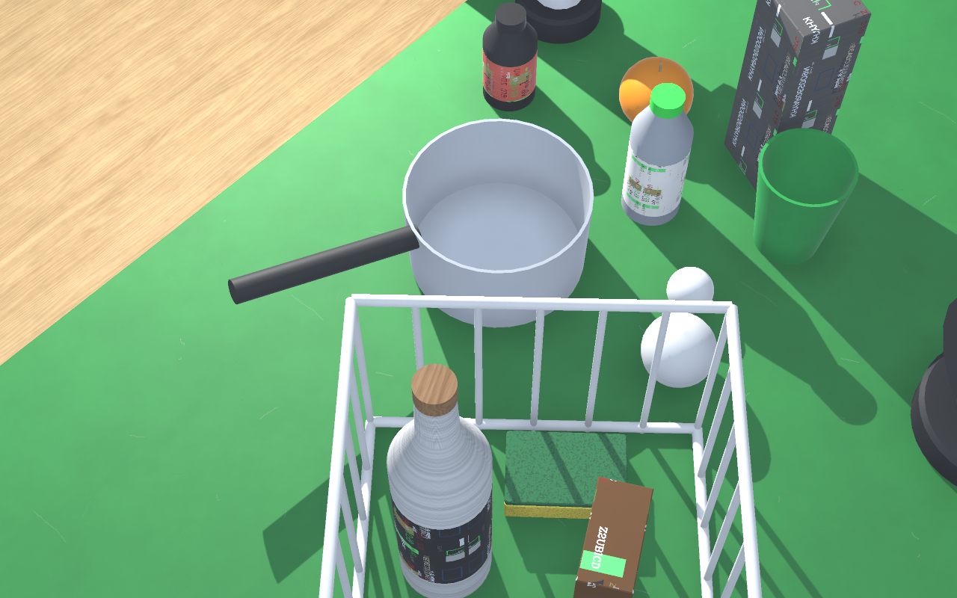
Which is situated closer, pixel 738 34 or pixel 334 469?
pixel 334 469

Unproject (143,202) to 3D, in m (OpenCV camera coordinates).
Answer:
(-0.568, -0.163, 2.369)

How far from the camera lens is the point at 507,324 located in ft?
4.17

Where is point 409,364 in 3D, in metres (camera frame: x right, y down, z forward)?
(-0.062, 0.059, 1.255)

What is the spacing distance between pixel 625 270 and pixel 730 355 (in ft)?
0.98

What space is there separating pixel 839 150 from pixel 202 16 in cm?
163.3

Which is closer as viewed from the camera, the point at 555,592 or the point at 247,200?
the point at 555,592

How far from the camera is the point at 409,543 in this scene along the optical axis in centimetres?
105.6

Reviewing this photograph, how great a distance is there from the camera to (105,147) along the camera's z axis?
243.3 centimetres

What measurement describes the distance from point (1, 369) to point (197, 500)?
229 millimetres

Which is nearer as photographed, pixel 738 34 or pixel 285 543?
pixel 285 543

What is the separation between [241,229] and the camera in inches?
52.52

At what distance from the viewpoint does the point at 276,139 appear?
244.0cm

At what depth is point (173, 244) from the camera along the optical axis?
4.350 feet

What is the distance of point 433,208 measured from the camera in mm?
1341

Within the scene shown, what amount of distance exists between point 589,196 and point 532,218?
4.10 inches

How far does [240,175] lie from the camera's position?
7.871 feet

